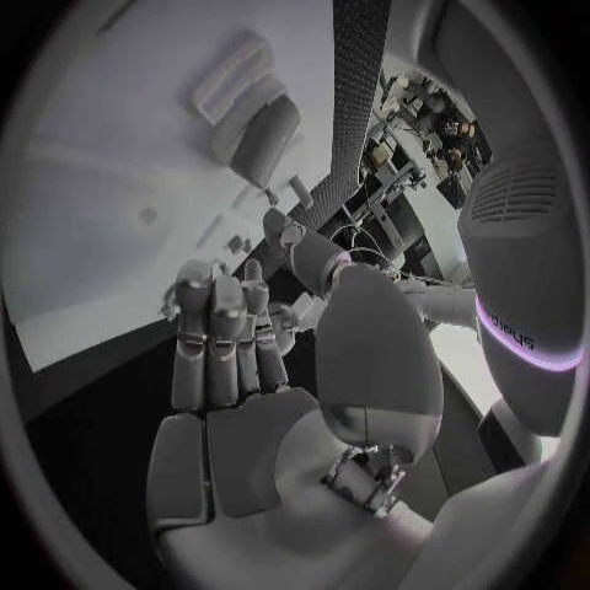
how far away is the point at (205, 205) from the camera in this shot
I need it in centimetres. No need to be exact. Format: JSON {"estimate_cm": 16}
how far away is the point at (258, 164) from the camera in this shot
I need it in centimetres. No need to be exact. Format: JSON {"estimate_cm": 11}
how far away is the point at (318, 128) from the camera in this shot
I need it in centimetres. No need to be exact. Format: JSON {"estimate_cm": 17}
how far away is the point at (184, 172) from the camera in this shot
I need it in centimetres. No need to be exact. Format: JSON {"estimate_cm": 11}
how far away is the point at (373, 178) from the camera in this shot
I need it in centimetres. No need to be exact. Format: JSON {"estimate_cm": 140}
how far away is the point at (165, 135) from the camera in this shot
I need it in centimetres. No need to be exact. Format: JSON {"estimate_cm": 7}
